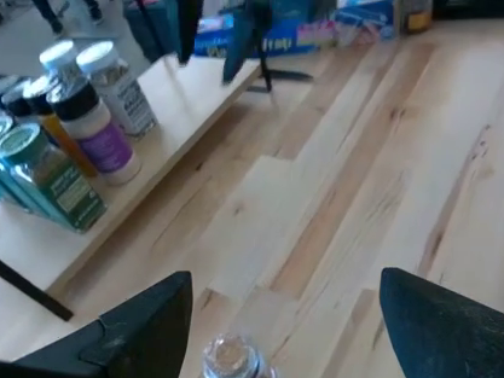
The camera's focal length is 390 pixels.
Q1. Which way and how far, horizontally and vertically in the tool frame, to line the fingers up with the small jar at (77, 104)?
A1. left by 170 millimeters, then up by 33 millimeters

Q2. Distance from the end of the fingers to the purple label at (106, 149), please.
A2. 345 millimeters

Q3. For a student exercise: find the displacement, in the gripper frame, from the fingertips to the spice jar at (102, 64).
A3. left by 164 millimeters, then up by 70 millimeters, then forward by 348 millimeters

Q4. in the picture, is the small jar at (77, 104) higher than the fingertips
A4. yes

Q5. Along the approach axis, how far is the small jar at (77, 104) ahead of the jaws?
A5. 287 millimeters

